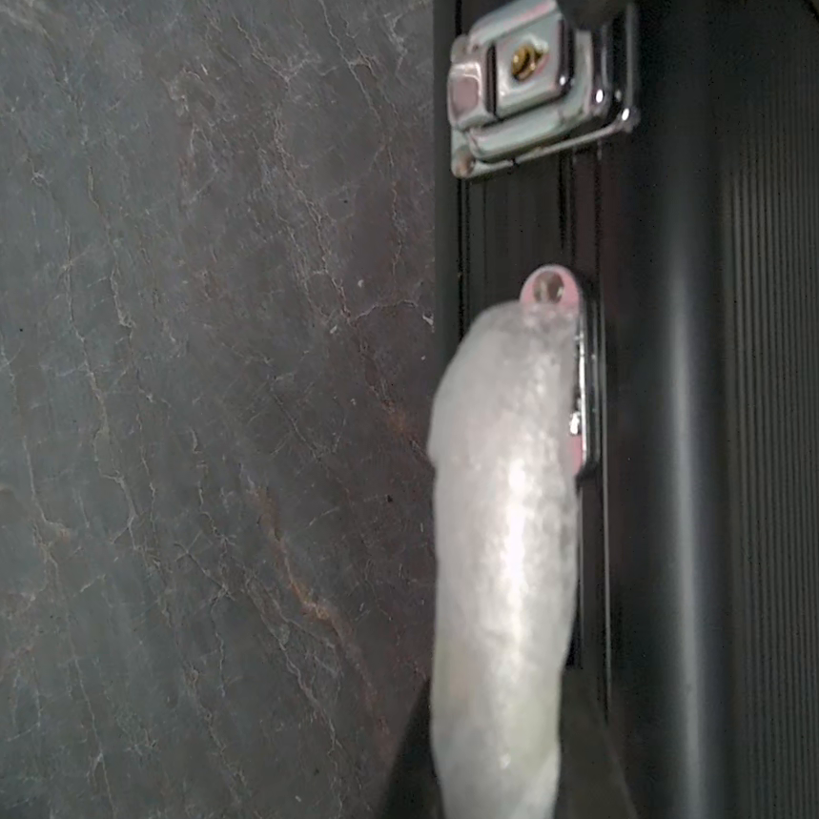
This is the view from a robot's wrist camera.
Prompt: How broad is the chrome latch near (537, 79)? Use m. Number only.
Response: 0.037

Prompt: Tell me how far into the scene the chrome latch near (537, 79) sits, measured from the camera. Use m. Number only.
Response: 0.115

